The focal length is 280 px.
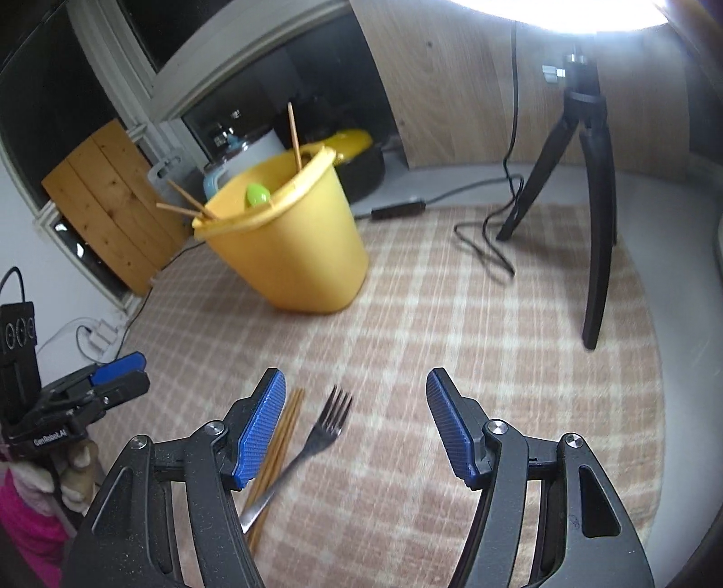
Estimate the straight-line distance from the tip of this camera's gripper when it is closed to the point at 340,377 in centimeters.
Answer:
11.3

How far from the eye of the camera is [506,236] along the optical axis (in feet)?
0.83

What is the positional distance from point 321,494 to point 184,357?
286mm

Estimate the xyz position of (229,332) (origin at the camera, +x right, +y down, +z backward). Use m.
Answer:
(-0.166, 0.041, -0.334)

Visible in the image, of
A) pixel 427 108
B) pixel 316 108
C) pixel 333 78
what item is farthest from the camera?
pixel 316 108

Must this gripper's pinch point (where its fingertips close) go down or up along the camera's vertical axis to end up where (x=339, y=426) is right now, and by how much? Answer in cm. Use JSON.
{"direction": "down", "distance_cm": 6.4}

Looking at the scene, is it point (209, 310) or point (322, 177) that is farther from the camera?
point (209, 310)

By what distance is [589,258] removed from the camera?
0.20 metres

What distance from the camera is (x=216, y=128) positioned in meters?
0.58

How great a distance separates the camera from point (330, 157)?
0.679 ft

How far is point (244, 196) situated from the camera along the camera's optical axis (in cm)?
28.6

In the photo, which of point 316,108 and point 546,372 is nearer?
point 546,372

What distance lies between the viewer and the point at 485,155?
357 millimetres

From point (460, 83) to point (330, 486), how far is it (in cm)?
49.2

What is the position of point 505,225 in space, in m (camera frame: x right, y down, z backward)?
(0.148, -0.075, -0.240)

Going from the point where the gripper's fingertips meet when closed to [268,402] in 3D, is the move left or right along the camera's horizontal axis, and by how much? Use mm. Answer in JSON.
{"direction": "left", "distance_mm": 34}

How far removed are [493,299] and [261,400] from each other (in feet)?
0.68

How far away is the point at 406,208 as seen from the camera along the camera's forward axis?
33.4cm

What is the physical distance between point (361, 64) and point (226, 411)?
597 millimetres

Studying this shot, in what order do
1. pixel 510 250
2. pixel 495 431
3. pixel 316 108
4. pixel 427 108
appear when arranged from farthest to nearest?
1. pixel 316 108
2. pixel 427 108
3. pixel 510 250
4. pixel 495 431

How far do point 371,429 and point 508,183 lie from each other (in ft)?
1.15

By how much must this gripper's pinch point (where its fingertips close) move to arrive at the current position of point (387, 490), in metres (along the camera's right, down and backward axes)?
(0.021, 0.097, -0.033)

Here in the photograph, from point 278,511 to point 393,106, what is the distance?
0.52 meters

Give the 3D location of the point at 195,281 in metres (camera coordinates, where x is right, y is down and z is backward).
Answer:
(-0.307, -0.037, -0.468)

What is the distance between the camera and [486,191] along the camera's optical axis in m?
0.32

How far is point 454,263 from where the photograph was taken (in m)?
0.27
